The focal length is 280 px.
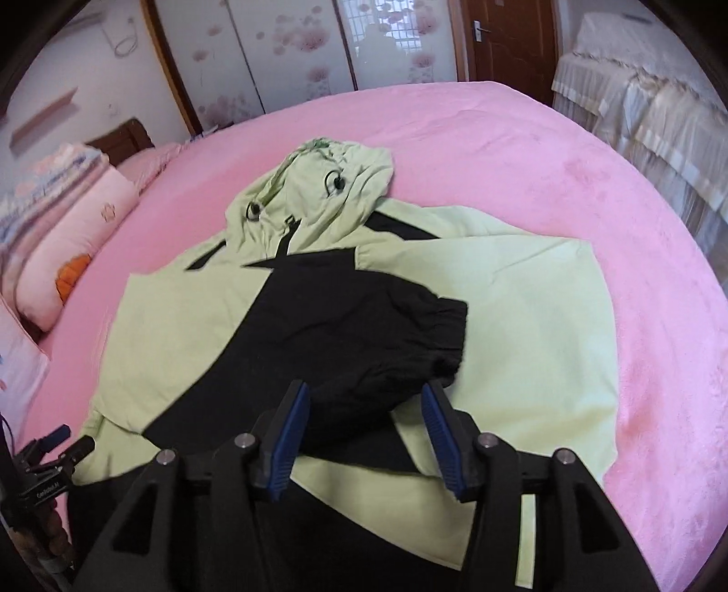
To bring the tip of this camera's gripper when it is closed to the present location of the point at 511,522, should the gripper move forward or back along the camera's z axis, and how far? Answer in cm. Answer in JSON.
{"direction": "back", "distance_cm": 8.6}

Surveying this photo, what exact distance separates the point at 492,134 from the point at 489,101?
1.279ft

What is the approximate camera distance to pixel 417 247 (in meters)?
0.258

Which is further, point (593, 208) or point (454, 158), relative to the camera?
point (454, 158)

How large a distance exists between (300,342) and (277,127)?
931mm

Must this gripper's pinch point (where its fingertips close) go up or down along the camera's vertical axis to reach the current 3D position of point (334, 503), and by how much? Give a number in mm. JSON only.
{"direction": "down", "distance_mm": 85}

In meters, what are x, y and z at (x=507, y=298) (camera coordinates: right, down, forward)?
(0.116, -0.010, 0.206)

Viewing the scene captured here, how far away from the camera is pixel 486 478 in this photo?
0.202 ft

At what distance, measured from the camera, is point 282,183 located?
0.390 m

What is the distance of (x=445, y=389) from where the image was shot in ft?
0.585

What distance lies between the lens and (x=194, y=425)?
0.187m

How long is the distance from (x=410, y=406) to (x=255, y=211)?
32.0 cm

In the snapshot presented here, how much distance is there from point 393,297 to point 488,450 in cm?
16.4

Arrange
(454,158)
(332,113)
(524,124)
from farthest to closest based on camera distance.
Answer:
(332,113)
(524,124)
(454,158)

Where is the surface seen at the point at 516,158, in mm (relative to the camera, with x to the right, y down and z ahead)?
(250, -254, 359)

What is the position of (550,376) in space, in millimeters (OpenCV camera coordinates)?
(128, 45, 158)

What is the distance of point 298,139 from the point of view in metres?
0.622

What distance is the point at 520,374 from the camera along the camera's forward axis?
0.168 metres

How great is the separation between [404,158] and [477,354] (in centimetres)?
35.3

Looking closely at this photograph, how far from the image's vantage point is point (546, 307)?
189 millimetres

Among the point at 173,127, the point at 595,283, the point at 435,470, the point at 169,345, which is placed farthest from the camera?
the point at 173,127

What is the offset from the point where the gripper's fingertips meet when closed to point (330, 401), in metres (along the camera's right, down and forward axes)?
(-0.020, 0.013, 0.017)

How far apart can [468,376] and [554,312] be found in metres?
0.090

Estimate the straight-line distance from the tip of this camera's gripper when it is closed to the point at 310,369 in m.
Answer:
0.084

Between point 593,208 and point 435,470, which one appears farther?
point 593,208

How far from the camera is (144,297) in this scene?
32.0cm

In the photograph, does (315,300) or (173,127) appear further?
(173,127)
